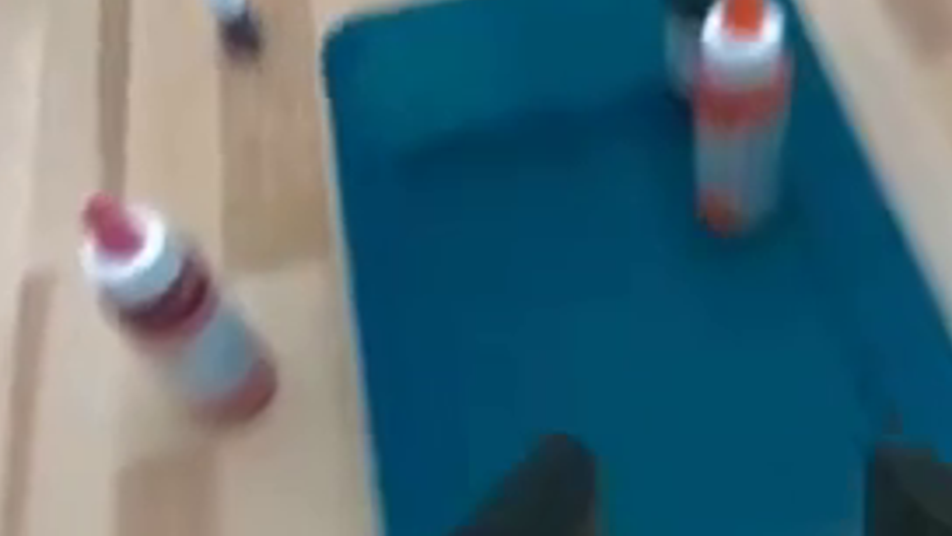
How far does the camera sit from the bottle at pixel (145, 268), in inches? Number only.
14.2
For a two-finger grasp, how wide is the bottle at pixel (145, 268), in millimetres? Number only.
32
